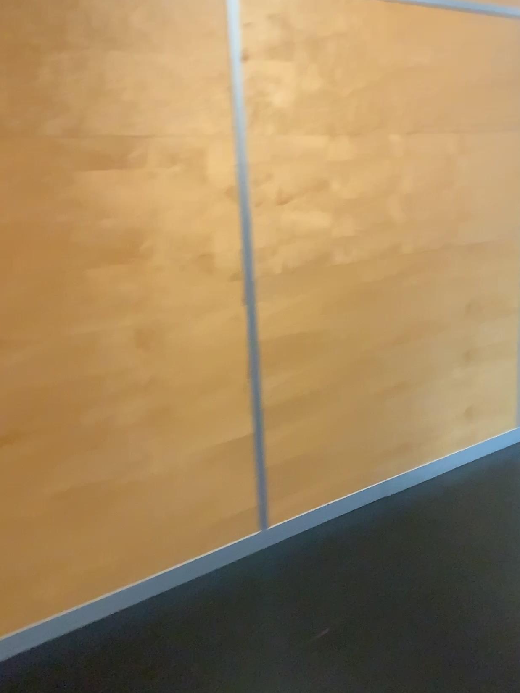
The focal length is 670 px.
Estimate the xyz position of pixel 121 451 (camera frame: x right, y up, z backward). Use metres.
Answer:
(-0.46, -0.35, -2.24)

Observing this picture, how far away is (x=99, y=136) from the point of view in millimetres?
2016

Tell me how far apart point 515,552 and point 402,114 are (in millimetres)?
1787

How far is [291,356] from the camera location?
2612 millimetres

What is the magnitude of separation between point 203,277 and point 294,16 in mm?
990

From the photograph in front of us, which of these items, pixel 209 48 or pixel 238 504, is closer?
pixel 209 48

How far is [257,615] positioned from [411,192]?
178cm

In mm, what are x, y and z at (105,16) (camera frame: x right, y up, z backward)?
(-457, 977, -1964)

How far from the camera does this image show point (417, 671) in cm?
195

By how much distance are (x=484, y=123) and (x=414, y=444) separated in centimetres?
152

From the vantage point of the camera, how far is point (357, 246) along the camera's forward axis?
2718mm

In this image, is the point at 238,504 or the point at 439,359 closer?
the point at 238,504

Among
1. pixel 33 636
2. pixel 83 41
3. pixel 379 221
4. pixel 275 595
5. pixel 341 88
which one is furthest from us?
pixel 379 221

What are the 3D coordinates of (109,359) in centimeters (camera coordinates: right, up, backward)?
(-48, -4, -216)

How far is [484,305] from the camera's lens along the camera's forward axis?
328 cm

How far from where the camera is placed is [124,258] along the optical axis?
2133 mm

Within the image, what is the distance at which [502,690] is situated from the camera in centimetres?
186

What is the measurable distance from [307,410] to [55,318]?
1107mm

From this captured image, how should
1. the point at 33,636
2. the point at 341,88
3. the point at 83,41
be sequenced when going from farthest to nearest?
the point at 341,88, the point at 33,636, the point at 83,41

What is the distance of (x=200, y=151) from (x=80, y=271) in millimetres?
577

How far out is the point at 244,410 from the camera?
2524 millimetres

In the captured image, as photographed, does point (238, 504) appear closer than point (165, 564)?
No

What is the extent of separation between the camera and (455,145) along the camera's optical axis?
9.75ft
